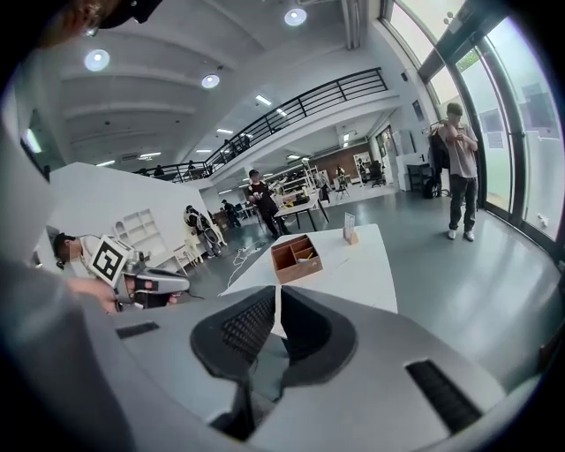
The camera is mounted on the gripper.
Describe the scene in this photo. A fisheye view from a gripper shows a large, bright indoor workspace with a high ceiling and an upper level behind a railing. A white table with a brown compartmented container stands just beyond the gripper's jaws. Several people are around the room, including one standing by tall glass doors on the right.
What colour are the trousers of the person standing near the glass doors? The trousers are black or very dark.
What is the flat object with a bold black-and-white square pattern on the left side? A square fiducial marker
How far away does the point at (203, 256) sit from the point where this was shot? approx. 372.9 centimetres
